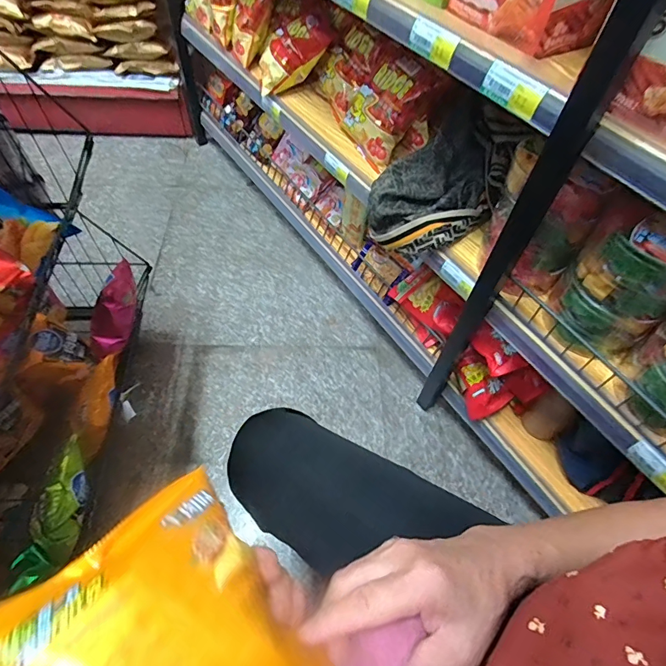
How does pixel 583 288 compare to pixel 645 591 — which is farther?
pixel 583 288

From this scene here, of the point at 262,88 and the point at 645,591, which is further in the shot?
the point at 262,88

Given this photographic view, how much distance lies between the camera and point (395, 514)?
45.4 centimetres

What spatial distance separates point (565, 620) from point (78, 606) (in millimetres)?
252

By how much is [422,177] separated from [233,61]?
24.88 inches

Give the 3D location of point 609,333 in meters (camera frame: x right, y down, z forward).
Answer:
(0.380, 0.001, 0.592)

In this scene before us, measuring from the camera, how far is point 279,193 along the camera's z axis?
121.9 cm

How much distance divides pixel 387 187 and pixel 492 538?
602 mm

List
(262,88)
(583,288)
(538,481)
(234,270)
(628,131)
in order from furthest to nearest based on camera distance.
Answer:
1. (234,270)
2. (262,88)
3. (538,481)
4. (583,288)
5. (628,131)

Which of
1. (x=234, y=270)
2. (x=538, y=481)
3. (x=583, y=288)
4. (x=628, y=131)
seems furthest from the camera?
(x=234, y=270)

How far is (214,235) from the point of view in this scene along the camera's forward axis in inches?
50.08

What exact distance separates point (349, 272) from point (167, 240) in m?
0.568

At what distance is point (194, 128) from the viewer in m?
1.473

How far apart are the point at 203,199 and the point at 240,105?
30.3 centimetres

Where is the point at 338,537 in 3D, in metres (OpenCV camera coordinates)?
(0.005, 0.211, 0.446)

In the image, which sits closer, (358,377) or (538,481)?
(538,481)

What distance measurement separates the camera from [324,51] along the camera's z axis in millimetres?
921

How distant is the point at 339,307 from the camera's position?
3.754ft

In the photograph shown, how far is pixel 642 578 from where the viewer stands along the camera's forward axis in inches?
8.89

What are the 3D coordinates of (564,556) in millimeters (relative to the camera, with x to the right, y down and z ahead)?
(160, 154, 298)

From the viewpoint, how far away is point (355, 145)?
2.921 feet

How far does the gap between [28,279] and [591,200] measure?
2.329 ft

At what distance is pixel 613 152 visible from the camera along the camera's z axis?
444mm
